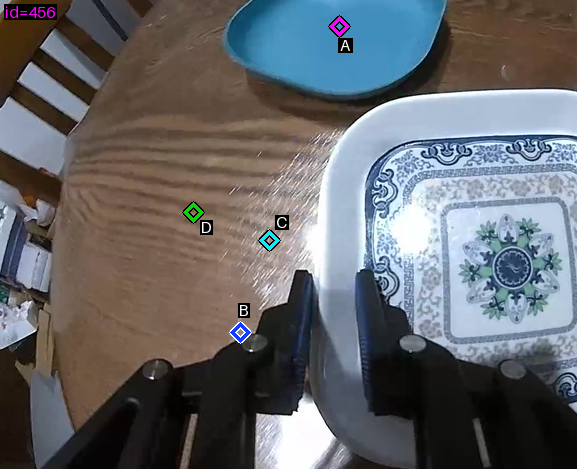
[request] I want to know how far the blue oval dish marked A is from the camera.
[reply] 17.7cm
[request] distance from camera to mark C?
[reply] 15.3cm
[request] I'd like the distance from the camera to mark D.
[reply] 17.0cm
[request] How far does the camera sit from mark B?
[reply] 14.4cm
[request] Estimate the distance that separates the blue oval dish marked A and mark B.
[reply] 18.8cm
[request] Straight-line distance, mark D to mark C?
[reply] 4.8cm
